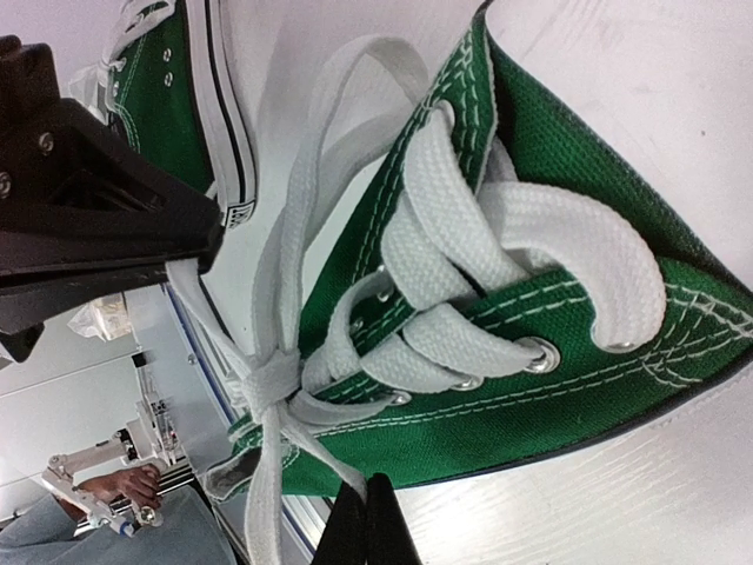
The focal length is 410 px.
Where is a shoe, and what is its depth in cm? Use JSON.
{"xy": [160, 87], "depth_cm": 19.1}
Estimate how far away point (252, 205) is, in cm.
21.8
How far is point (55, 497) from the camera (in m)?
0.64
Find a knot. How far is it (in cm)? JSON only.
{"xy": [273, 379], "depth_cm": 8.8}
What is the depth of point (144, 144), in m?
0.19
